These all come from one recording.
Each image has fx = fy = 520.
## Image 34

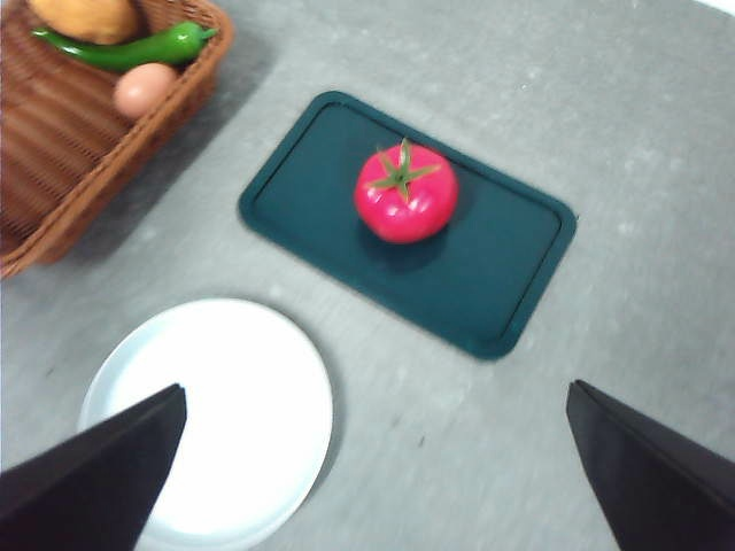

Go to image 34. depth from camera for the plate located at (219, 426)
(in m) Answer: 0.40 m
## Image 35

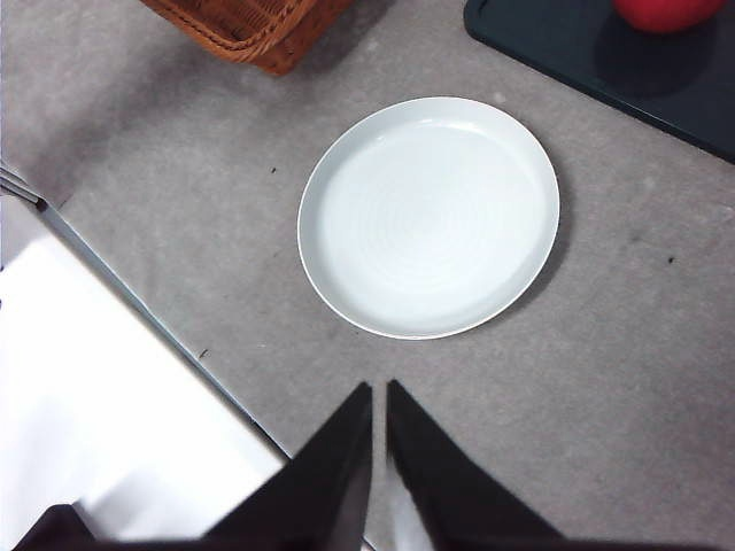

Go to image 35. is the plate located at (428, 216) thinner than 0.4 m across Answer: yes
